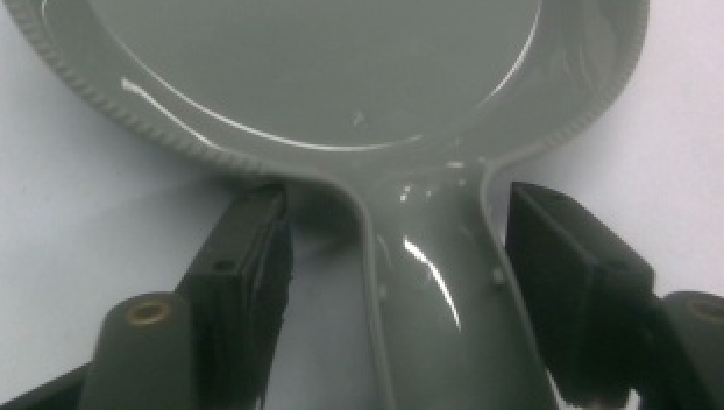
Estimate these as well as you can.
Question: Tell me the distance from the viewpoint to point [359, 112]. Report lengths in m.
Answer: Maybe 0.134m.

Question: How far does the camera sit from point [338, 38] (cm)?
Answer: Estimated at 14.8cm.

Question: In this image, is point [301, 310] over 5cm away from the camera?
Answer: Yes.

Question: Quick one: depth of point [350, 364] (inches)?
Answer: Looks like 4.7in.

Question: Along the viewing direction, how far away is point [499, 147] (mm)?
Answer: Depth: 111mm.

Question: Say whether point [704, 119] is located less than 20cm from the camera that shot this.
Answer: Yes.

